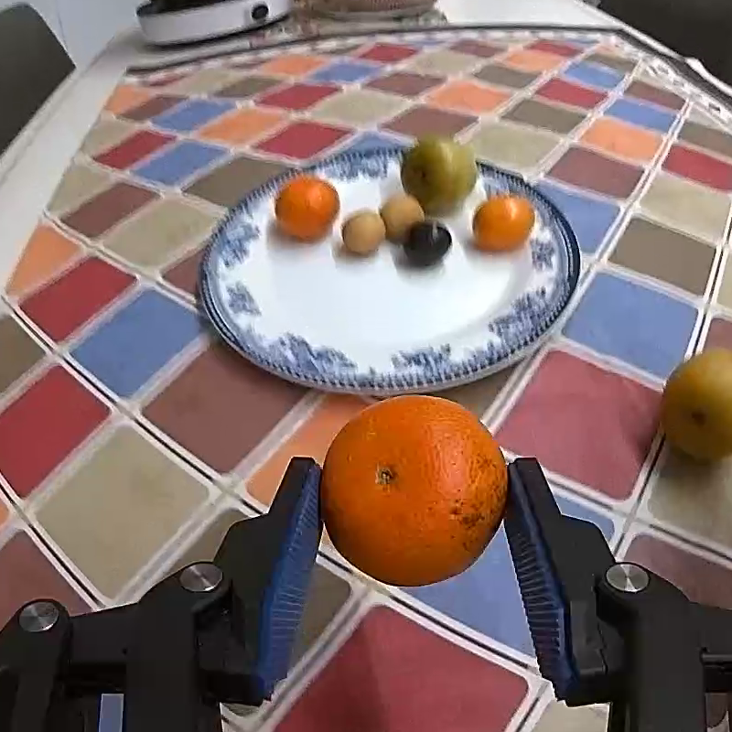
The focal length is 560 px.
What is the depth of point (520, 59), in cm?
60.3
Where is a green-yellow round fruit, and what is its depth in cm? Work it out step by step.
Pixel: (437, 175)
Opposite edges: (410, 196), (469, 148)
Size in the image = √((469 − 410)² + (196 − 148)²) = 76 px
True size ≈ 4.9 cm
Depth = focal length × true size / size in the image = 560 × 4.9 / 76 = 36.1 cm
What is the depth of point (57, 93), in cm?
62.3
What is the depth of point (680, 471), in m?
0.23
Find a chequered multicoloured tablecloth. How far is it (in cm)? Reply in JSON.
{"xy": [639, 303], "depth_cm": 30.5}
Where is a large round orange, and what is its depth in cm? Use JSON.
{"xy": [414, 490], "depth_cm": 10.0}
